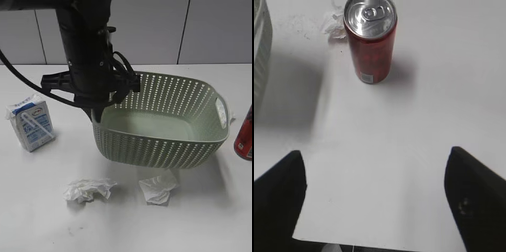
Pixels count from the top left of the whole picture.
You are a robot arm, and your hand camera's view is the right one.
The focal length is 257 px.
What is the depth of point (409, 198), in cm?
36.9
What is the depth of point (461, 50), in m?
0.407
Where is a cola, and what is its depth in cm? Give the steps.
Position in the image: (370, 41)
Edges: (349, 42), (393, 42)
Span in the image = 393 - 349 = 44 px
Real span: about 4.9 cm
Depth = focal length * real span / span in the image = 257 * 4.9 / 44 = 28.6 cm
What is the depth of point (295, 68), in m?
0.399
